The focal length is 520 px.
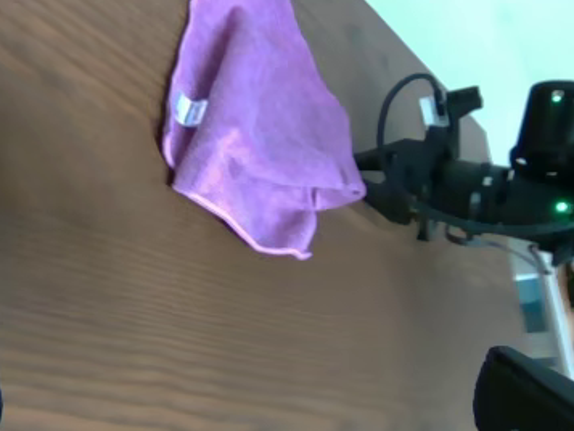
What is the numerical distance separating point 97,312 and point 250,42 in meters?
0.229

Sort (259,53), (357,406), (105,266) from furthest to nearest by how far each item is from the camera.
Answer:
1. (357,406)
2. (259,53)
3. (105,266)

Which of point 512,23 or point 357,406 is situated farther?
point 512,23

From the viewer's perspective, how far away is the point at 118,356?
0.913ft

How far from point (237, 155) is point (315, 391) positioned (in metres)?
0.201

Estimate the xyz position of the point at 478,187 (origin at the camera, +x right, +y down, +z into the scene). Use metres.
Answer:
(0.150, -0.023, 0.434)

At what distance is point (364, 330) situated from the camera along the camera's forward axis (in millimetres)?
507

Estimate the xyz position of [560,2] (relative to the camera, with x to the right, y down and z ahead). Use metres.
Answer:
(0.406, -0.320, 0.813)

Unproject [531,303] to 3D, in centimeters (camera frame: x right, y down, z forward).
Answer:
(53.7, 19.3, 123.4)

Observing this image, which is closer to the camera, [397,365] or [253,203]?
[253,203]

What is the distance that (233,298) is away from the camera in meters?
0.365

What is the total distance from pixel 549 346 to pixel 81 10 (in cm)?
119.0

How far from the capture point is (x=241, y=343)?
0.362 m

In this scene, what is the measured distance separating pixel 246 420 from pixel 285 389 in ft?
0.155

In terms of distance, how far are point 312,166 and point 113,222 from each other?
0.175m

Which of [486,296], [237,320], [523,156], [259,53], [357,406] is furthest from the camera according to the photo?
[486,296]

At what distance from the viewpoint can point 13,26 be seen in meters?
0.263

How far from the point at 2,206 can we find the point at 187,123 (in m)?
0.145

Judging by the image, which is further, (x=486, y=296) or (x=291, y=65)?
(x=486, y=296)

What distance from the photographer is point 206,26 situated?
0.393 meters

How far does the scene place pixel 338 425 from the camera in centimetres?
43.7

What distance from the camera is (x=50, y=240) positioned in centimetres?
25.8

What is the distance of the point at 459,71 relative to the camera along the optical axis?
937 millimetres
